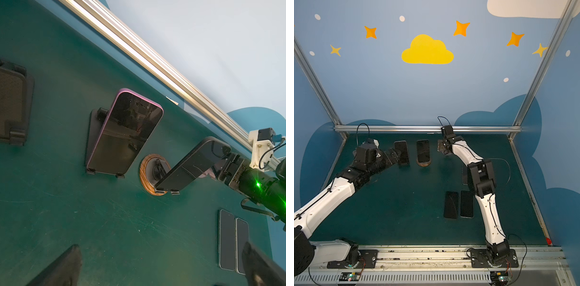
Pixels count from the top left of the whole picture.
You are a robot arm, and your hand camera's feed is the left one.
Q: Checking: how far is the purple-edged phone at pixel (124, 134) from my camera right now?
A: I'd estimate 23.8 cm.
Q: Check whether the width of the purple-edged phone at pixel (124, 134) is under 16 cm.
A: yes
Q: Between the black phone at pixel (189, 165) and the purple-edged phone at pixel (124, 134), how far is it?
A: About 11.9 cm apart.
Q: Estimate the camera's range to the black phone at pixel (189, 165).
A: Estimated at 27.7 cm.
